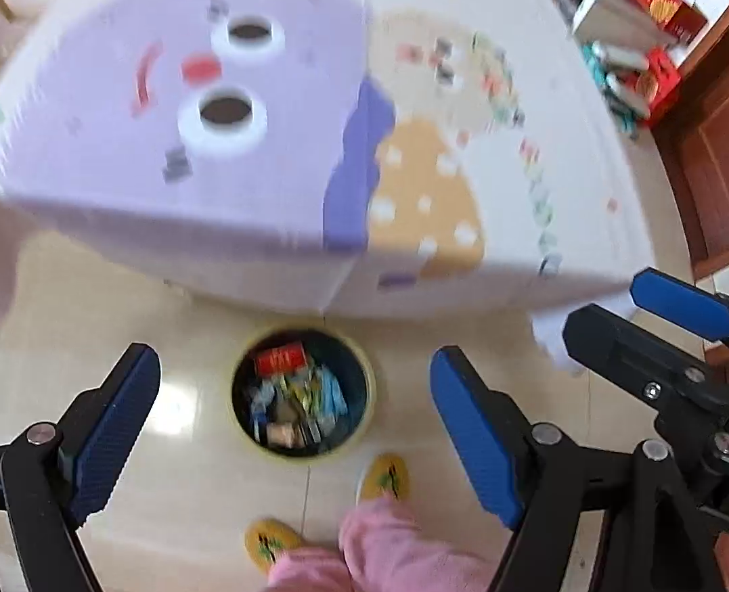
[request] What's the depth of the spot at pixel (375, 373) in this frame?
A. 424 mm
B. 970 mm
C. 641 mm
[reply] B.
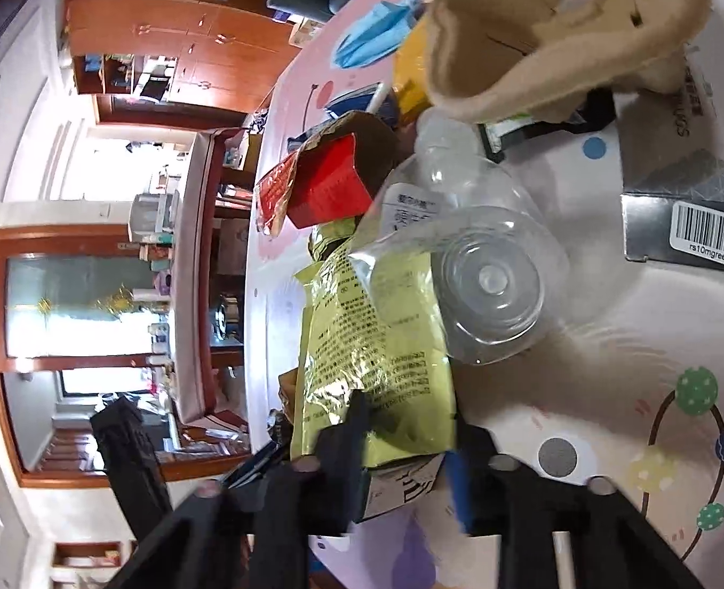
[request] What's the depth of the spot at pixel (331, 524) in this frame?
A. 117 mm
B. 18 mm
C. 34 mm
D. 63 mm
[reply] D.
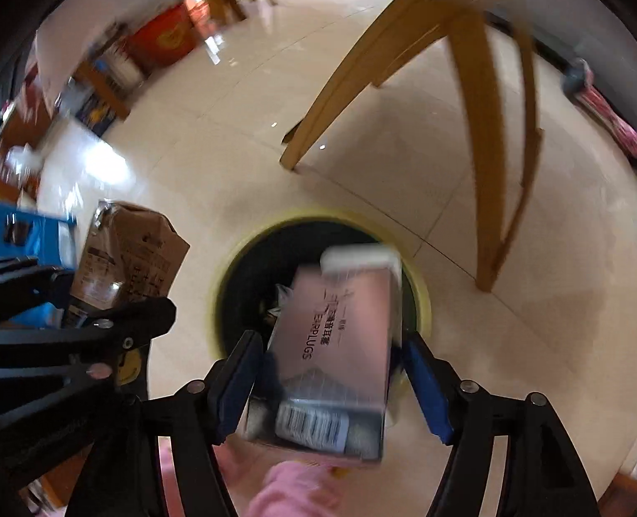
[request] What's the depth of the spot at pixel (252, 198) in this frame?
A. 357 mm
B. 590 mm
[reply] B.
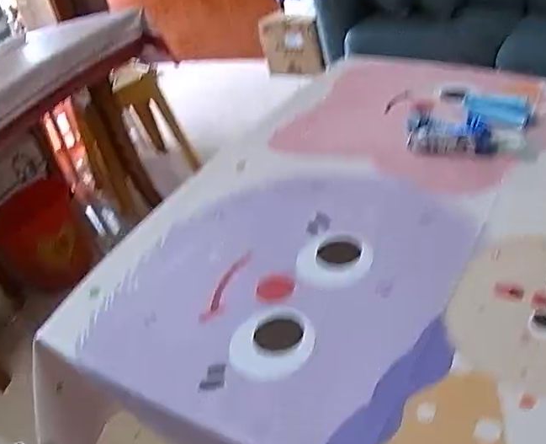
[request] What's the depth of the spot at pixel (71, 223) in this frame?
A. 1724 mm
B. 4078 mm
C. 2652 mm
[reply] A.
